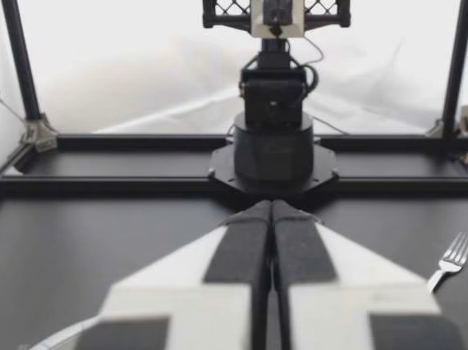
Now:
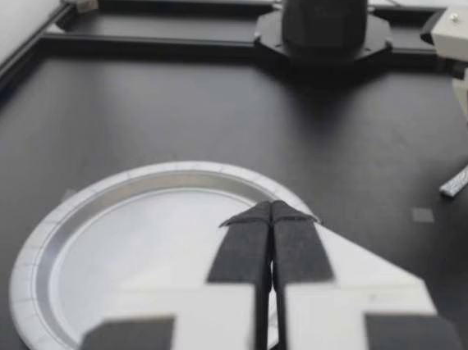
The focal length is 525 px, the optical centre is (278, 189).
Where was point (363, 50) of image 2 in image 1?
[311, 181]
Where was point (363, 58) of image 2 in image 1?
[312, 188]
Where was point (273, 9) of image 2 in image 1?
[226, 142]
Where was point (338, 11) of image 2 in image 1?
[286, 148]
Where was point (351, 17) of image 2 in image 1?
[298, 152]
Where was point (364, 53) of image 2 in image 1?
[312, 184]
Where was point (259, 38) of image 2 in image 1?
[213, 173]
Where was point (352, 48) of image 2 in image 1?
[301, 179]
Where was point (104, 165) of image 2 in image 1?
[58, 315]
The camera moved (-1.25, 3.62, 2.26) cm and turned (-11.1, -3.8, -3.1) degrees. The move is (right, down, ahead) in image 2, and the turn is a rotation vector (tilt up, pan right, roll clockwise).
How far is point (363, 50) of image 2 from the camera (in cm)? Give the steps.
In image 1: (311, 181)
Lens distortion: small
With the camera's turn undone = (311, 181) rotated by (11.1, 3.8, 3.1) degrees = (351, 80)
Shift in y = 80 − 50 = 30 px
Pixels from centre = 80 − 189 = -109 px
Depth = (focal length × move down − pixels from centre × move ahead) ÷ shift = (525 × 3.62 − (-109) × 2.26) ÷ 30 = (1900.5 − (-246.34)) ÷ 30 = 2146.84 ÷ 30 = 71.6 cm
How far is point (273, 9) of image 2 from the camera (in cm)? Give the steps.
In image 1: (226, 142)
Lens distortion: small
With the camera's turn undone = (226, 142) rotated by (11.1, 3.8, 3.1) degrees = (265, 35)
Shift in y = 35 − 9 = 26 px
Pixels from centre = 35 − 189 = -154 px
Depth = (focal length × move down − pixels from centre × move ahead) ÷ shift = (525 × 3.62 − (-154) × 2.26) ÷ 26 = (1900.5 − (-348.04)) ÷ 26 = 2248.54 ÷ 26 = 86.5 cm
